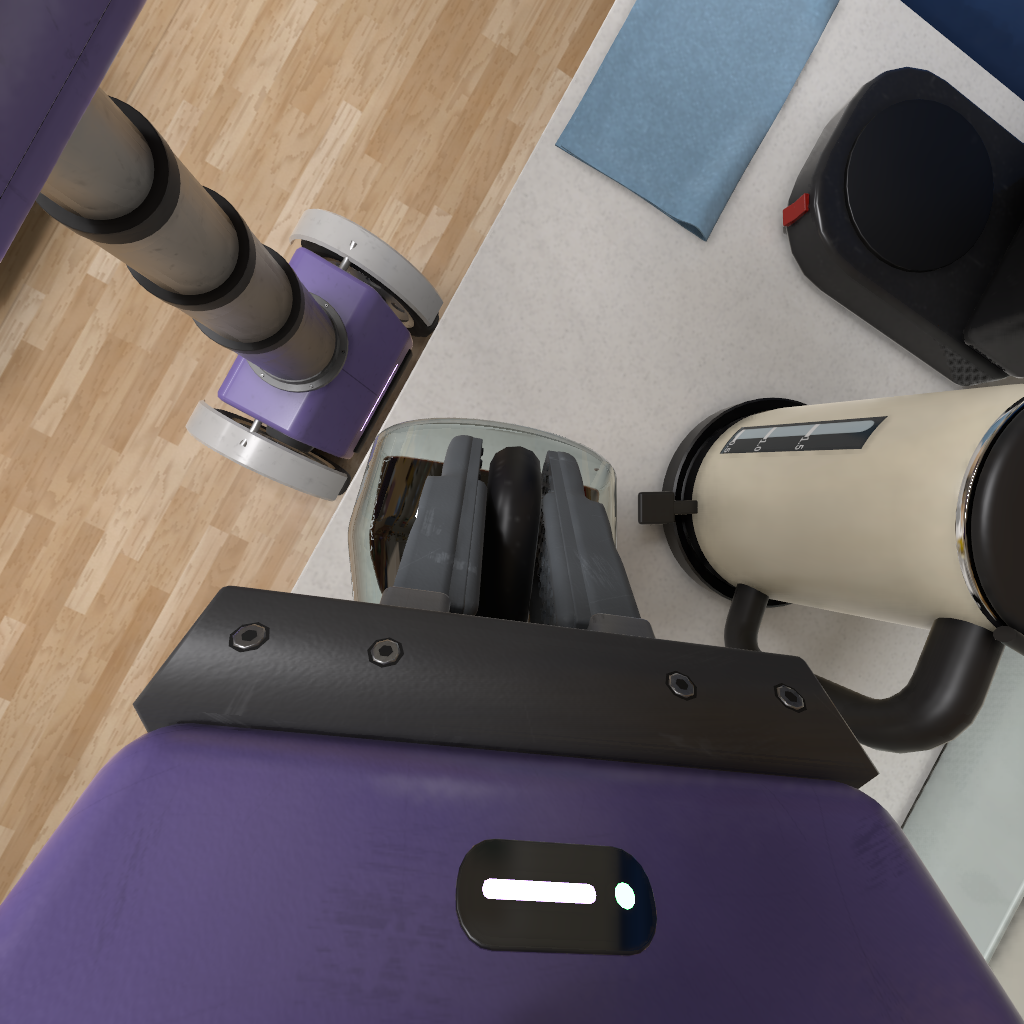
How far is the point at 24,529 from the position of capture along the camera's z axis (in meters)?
1.144

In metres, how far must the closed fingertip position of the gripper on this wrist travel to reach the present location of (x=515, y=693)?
0.102

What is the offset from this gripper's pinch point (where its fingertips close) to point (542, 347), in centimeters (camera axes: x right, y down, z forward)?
(2.7, -12.7, 21.3)

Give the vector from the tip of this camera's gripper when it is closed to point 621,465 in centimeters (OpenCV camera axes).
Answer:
(9.7, -2.9, 22.6)

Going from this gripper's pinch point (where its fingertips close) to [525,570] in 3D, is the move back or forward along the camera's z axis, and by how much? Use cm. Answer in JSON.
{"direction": "back", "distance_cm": 3.7}

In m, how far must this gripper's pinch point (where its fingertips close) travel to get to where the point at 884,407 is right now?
0.228

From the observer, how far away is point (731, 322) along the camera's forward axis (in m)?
0.383

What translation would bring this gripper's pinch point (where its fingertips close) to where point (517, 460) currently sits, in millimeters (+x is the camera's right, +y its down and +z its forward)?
(3, -3, -29)

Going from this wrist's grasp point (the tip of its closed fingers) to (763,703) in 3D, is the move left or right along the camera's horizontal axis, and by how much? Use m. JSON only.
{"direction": "right", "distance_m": 0.039}

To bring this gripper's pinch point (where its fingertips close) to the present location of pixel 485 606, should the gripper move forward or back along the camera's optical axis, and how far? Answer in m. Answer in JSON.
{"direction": "back", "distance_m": 0.040}

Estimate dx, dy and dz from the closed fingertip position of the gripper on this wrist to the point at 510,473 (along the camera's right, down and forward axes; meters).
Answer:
(0.001, 0.001, -0.032)

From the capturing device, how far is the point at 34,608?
115.6 centimetres

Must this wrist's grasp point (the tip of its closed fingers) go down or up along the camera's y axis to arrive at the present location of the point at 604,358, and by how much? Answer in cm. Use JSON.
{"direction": "up", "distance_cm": 12.0}

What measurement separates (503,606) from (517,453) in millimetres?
44

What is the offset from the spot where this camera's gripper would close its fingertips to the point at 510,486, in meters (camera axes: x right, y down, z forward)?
(0.001, 0.005, -0.034)

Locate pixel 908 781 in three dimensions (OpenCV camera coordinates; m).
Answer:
(0.392, 0.266, 0.428)

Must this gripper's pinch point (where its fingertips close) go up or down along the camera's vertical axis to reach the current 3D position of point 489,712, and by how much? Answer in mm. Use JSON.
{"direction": "down", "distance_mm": 37}

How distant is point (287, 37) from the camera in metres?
1.154
